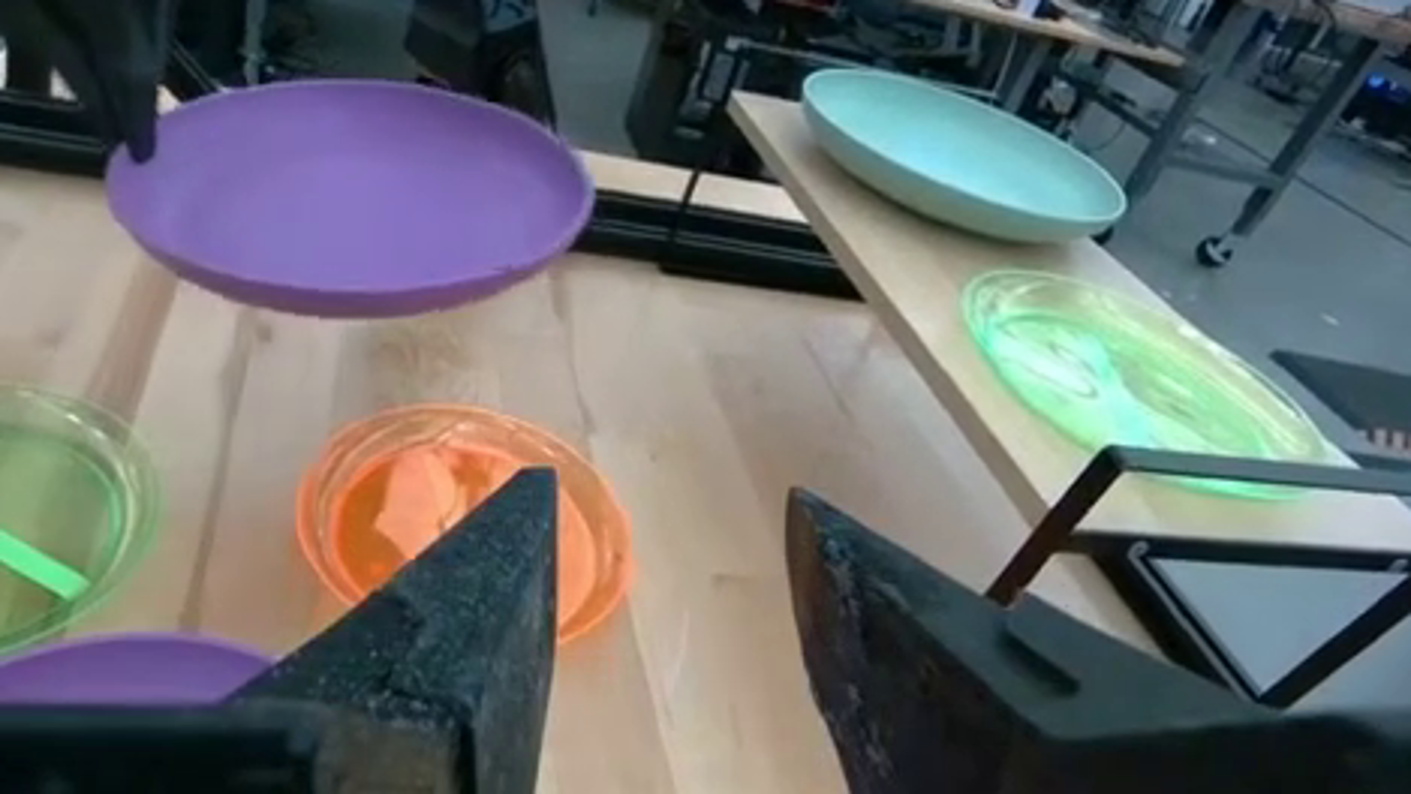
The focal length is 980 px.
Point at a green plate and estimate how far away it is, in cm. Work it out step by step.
Pixel: (1138, 386)
Opposite edges: (968, 324), (1331, 451)
Size in pixels = √((1331 − 968)² + (451 − 324)²) = 385 px
Actual size ≈ 15.8 cm
Depth = focal length × actual size ÷ size in pixels = 980 × 15.8 ÷ 385 = 40.2 cm
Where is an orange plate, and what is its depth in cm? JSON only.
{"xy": [416, 461], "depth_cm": 48.0}
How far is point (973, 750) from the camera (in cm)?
6.5
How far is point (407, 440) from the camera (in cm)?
49.2
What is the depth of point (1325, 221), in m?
4.18
